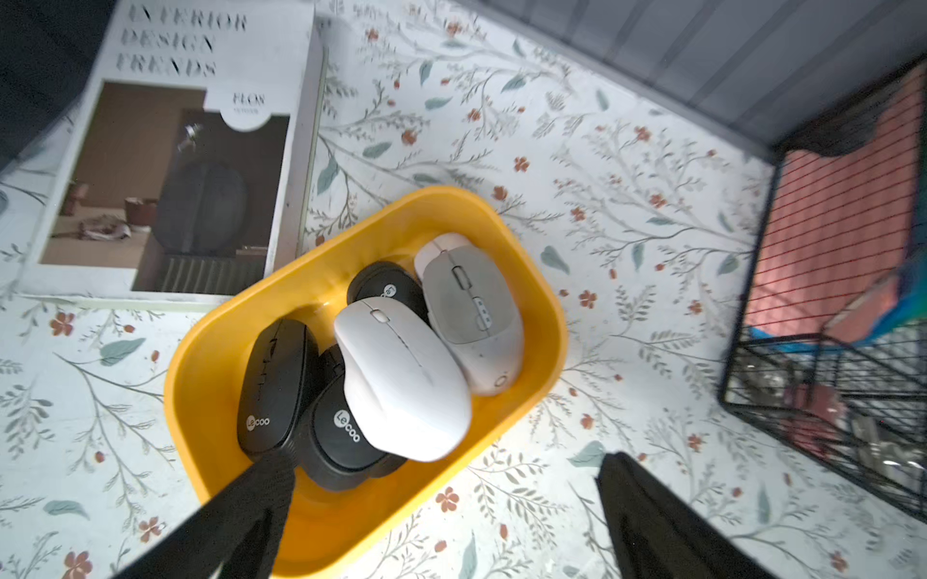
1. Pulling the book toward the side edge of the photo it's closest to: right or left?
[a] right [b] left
b
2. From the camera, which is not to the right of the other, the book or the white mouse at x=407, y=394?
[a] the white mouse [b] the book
b
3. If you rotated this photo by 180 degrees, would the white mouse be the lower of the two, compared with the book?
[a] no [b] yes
a
